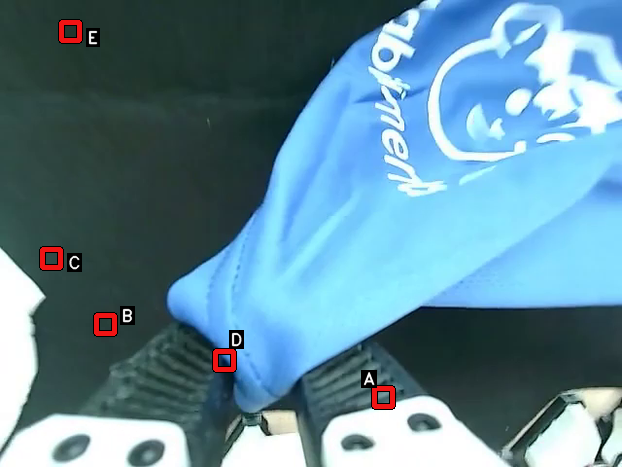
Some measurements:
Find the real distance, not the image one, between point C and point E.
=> 4.9 inches
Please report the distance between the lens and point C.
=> 10.0 inches
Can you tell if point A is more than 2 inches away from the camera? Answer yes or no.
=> yes
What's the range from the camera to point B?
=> 10.5 inches
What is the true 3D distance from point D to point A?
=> 1.5 inches
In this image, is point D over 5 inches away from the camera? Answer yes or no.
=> no
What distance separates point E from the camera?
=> 8.4 inches
